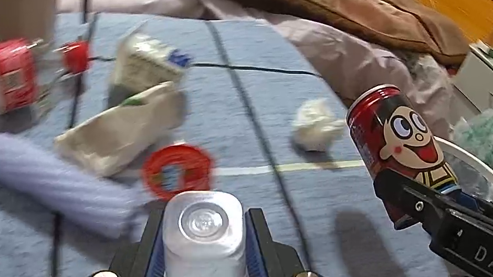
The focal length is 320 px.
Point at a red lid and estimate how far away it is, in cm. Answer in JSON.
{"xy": [178, 170], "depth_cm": 20.3}
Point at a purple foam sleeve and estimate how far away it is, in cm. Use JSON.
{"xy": [57, 186], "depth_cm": 17.1}
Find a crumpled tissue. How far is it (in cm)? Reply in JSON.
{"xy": [314, 118], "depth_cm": 26.5}
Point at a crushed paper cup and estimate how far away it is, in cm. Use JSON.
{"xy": [125, 131], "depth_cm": 20.6}
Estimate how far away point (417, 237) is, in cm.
22.6
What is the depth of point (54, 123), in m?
0.244
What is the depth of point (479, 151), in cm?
70.3
